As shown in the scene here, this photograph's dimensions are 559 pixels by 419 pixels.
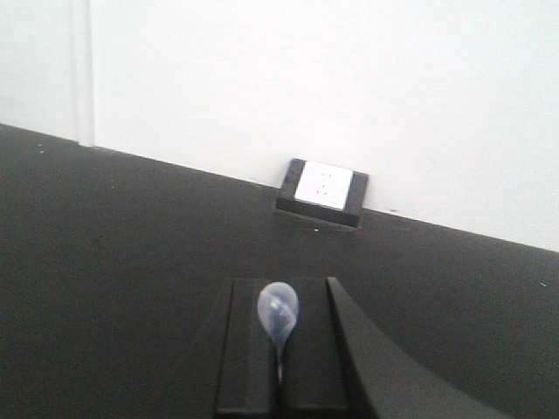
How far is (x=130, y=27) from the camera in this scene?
0.779 meters

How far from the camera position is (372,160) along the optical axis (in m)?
0.762

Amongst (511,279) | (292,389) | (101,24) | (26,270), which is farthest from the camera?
(101,24)

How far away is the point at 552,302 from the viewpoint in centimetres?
60.2

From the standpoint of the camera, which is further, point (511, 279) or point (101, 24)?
point (101, 24)

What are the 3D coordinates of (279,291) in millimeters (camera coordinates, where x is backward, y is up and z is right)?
(-103, -23, 0)

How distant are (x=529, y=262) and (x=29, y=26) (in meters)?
0.988

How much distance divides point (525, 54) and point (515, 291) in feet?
1.146

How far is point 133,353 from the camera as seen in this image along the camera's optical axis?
418 millimetres

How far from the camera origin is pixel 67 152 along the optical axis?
84.2 centimetres

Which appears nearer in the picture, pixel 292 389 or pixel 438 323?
pixel 292 389

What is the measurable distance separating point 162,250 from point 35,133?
520 millimetres

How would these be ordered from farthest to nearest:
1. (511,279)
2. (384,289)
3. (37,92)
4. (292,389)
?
(37,92) > (511,279) > (384,289) > (292,389)

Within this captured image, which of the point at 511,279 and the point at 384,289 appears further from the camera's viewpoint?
the point at 511,279

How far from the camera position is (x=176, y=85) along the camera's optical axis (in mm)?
798

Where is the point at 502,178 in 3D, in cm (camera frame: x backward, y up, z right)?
(-71.9, 3.0, 37.0)

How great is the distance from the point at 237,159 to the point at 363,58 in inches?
11.57

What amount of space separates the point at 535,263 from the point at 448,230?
0.139 metres

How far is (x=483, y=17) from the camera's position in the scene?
63.9cm

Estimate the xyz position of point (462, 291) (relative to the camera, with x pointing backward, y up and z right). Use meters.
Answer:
(-0.596, -0.131, 0.252)

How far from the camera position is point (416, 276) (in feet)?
2.021

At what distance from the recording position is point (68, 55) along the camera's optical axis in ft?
2.719

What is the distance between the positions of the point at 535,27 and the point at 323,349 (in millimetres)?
704
